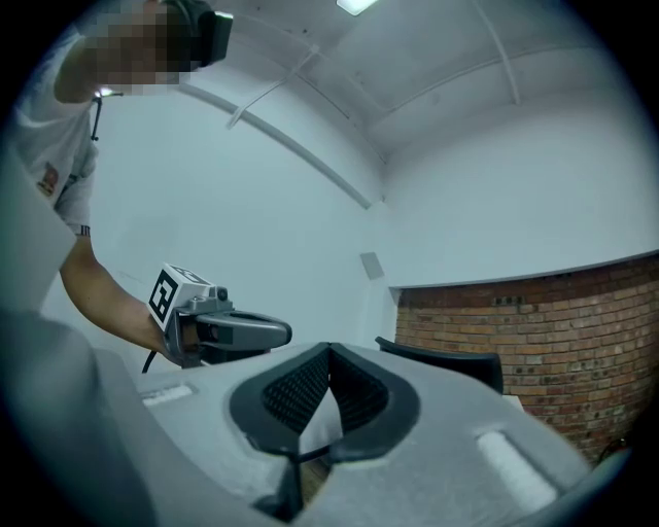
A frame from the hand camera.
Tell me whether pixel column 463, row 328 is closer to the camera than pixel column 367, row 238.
Yes.
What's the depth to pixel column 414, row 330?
About 43.8 in.
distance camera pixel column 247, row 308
About 29.2 in.
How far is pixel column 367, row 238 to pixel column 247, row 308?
About 45.4 in.
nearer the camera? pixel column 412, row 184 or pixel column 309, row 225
Pixel column 309, row 225.
